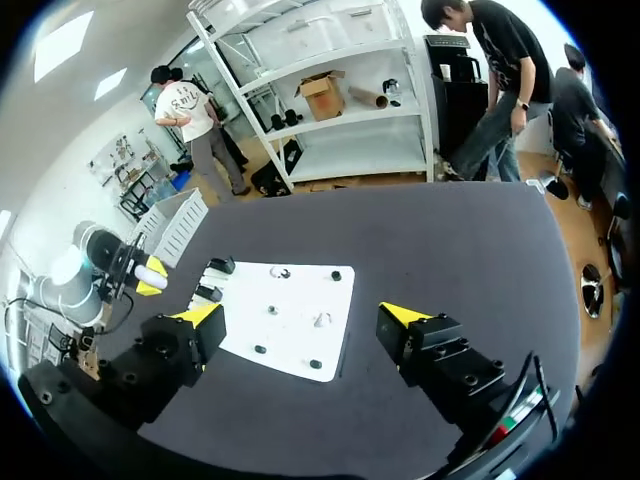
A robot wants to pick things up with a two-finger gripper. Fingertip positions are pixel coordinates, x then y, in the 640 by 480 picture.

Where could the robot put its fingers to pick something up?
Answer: [[209, 272], [241, 263]]

